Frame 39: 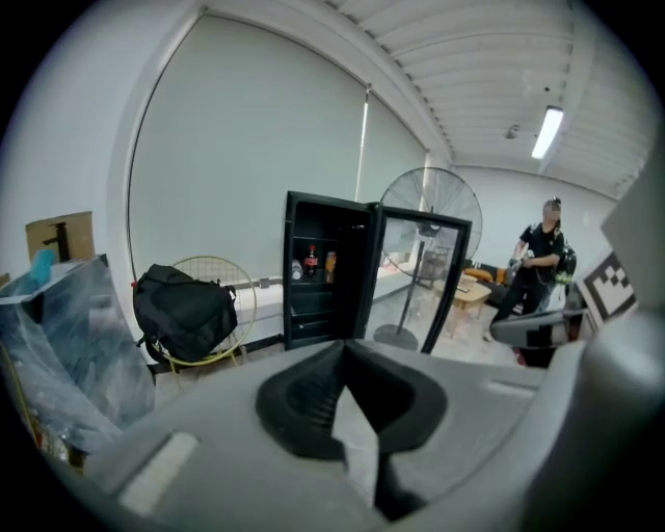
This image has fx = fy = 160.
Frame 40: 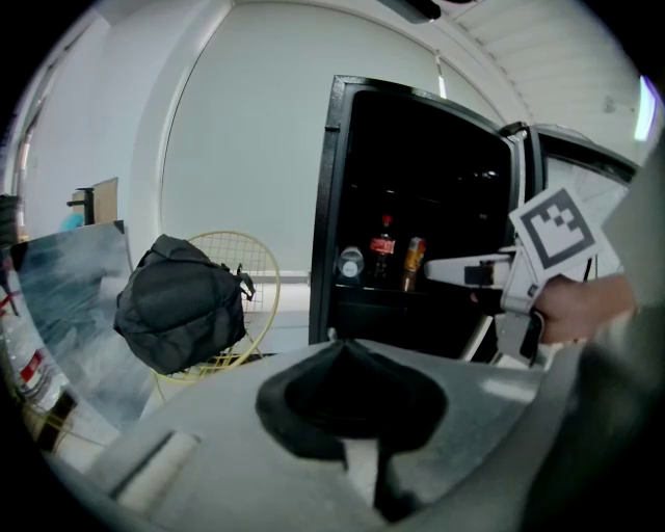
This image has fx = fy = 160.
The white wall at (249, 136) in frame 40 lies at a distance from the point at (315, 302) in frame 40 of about 84.8 cm.
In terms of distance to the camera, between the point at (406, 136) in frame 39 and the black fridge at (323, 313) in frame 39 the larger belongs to the point at (406, 136) in frame 39.
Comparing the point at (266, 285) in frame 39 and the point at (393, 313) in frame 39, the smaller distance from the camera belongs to the point at (393, 313) in frame 39.
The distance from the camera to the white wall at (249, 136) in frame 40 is 57.1 cm.
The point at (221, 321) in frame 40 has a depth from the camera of 34.4 cm.
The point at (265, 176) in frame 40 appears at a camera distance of 65.9 cm.
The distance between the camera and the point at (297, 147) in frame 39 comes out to 95.7 cm.
